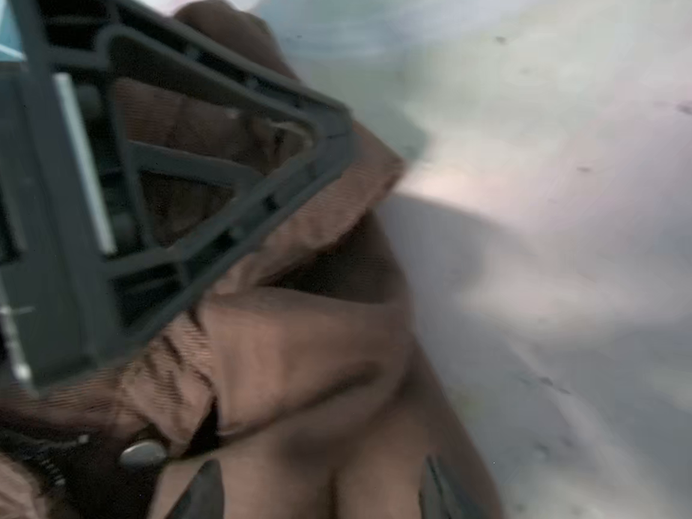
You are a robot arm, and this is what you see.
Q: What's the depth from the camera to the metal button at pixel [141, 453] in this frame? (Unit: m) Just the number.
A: 0.152
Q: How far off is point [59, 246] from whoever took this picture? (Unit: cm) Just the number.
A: 7.0
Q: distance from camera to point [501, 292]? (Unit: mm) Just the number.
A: 138
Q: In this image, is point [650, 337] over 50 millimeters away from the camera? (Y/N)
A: Y.
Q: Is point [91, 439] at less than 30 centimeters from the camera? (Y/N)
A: Y.
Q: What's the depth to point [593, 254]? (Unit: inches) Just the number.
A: 4.9
